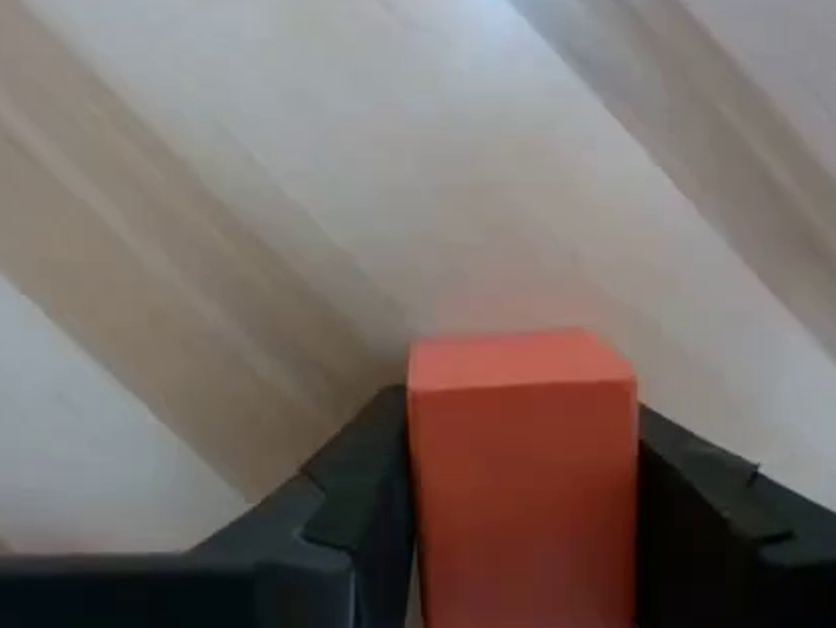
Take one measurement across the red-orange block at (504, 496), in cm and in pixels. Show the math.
Physical size ≈ 2.8 cm
Endpoints: (415, 496), (636, 496)
Apparent size = 636 − 415 = 221 px
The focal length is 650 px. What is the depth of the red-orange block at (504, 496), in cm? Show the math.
Depth = focal length × physical size / apparent size = 650 × 2.8 / 221 = 8.2 cm
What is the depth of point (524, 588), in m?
0.083
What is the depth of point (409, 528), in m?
0.090
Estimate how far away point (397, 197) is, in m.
0.102
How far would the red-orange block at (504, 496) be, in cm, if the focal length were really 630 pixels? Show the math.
Depth = focal length × physical size / apparent size = 630 × 2.8 / 221 = 8.0 cm
